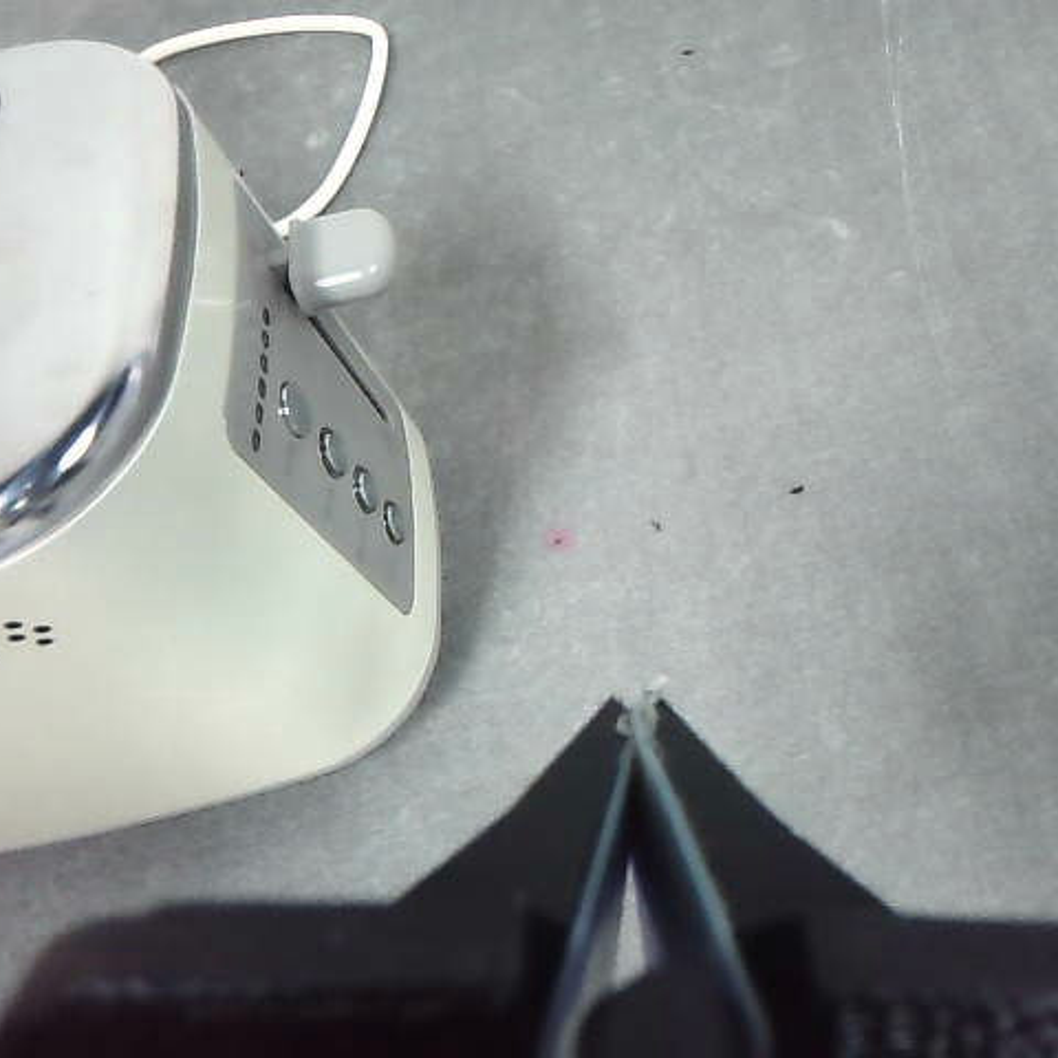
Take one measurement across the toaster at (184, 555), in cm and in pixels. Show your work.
Real size ≈ 20.8 cm
Edge pixels: (184, 98), (184, 810)
Size in pixels = 810 − 98 = 712 px
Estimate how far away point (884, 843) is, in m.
0.301
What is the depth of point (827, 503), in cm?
35.5
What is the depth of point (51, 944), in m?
0.333
